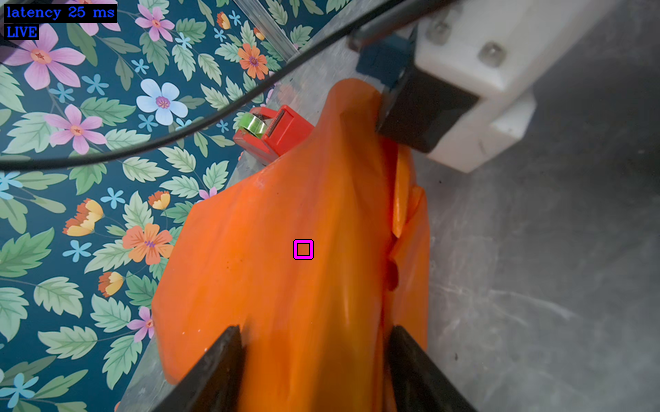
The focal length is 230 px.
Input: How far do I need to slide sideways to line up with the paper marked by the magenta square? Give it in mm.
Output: About 4 mm to the left, I think.
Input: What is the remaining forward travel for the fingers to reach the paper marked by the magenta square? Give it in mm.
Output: The paper marked by the magenta square: 14 mm.
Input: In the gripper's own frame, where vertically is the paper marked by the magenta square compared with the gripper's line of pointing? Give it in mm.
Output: 33 mm up in the wrist view.
